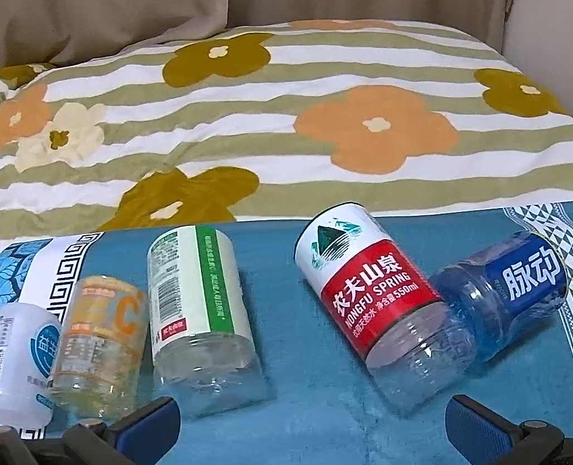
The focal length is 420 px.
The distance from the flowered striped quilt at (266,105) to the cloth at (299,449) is 0.713 metres.
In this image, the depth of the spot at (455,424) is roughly 0.118 metres.
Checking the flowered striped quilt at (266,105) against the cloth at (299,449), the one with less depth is the cloth.
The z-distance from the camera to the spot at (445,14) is 1.176 metres.
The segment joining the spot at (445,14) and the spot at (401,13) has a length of 0.147 metres.
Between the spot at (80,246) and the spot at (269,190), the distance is 0.354 metres.
